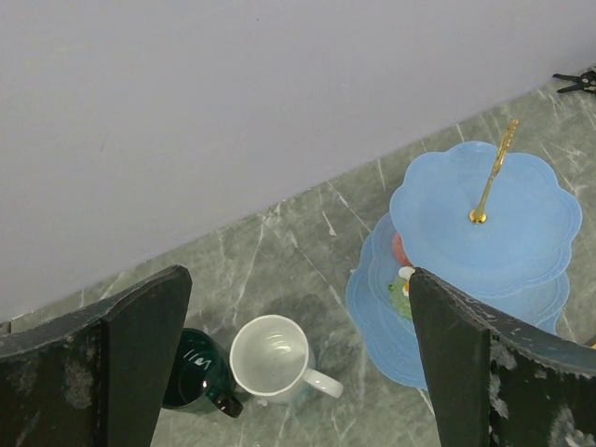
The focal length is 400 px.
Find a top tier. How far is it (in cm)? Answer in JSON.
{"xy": [496, 256], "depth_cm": 33.6}
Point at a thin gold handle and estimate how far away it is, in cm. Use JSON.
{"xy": [478, 216], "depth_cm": 35.5}
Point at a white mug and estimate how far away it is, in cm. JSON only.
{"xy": [272, 358], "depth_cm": 51.1}
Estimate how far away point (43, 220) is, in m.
0.51
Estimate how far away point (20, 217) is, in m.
0.49
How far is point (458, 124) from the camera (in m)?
0.68
